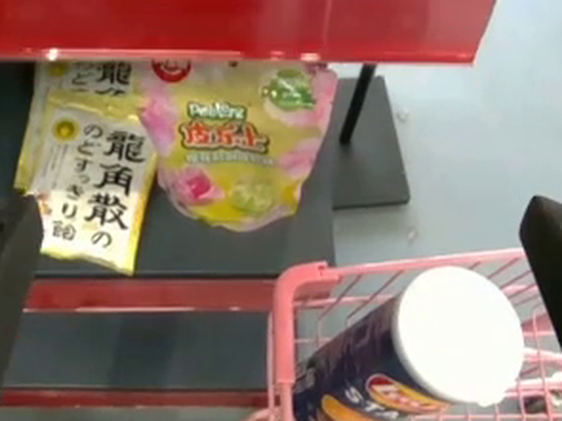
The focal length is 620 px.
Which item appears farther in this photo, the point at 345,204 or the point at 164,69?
the point at 345,204

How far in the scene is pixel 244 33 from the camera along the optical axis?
0.264m

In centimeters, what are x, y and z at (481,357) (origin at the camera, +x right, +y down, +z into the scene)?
(9.6, 7.2, 30.9)

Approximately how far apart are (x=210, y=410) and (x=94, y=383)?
0.209 metres

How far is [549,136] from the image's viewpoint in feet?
4.475

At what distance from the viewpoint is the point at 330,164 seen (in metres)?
0.712

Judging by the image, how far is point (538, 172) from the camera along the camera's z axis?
132.0 centimetres

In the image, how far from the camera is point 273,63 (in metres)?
0.506

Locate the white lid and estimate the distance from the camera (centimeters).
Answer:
(412, 355), 30.1 centimeters

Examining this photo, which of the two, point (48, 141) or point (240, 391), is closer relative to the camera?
point (48, 141)

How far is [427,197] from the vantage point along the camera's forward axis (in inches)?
50.15

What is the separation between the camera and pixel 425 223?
1248mm

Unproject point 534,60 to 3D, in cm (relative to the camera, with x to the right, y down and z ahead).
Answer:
(55.3, -32.8, 145.4)

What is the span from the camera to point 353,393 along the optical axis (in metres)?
0.372

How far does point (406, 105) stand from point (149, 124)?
918 mm

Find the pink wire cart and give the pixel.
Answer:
(284, 355)

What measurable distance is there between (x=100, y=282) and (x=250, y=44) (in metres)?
0.413

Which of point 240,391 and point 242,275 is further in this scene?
point 240,391

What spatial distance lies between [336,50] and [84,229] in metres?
0.414
